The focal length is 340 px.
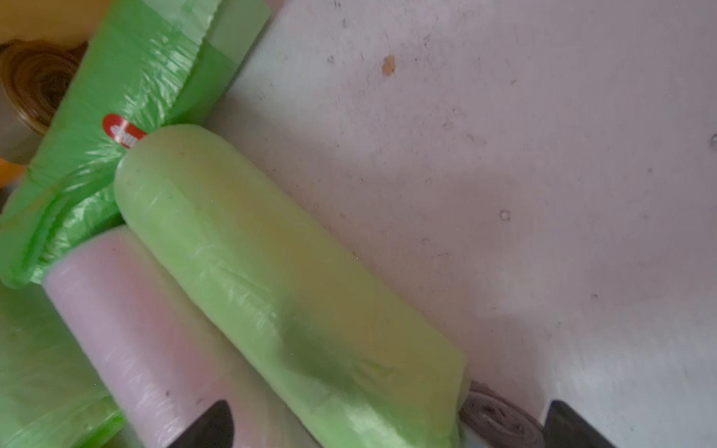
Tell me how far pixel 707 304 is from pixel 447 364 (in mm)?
103

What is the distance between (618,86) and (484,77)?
0.167 ft

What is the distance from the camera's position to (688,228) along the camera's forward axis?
0.388 feet

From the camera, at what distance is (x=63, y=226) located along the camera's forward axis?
0.150 m

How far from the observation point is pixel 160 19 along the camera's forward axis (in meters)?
0.133

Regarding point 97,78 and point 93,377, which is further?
point 93,377

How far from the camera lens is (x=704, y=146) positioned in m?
0.116

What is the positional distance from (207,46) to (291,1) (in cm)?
4.8

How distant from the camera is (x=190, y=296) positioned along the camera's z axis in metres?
0.136

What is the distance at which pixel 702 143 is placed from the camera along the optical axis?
116 mm

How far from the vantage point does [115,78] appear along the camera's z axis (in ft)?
0.461

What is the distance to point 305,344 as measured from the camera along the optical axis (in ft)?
0.380

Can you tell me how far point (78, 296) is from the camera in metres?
0.140

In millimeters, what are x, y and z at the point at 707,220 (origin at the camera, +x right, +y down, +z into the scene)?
(132, -1, 116)

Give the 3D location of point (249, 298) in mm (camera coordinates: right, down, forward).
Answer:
(-37, 25, 122)

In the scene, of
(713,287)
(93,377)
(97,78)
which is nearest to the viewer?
(713,287)

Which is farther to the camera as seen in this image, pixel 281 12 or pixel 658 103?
pixel 281 12

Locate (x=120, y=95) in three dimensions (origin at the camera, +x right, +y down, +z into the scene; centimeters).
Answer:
(-9.2, -4.7, 14.1)

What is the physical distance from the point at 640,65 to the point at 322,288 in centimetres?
14.3

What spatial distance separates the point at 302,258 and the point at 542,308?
9.9 centimetres

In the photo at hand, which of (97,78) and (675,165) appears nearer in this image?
(675,165)

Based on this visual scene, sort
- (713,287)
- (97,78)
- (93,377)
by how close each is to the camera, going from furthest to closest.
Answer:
(93,377) > (97,78) > (713,287)
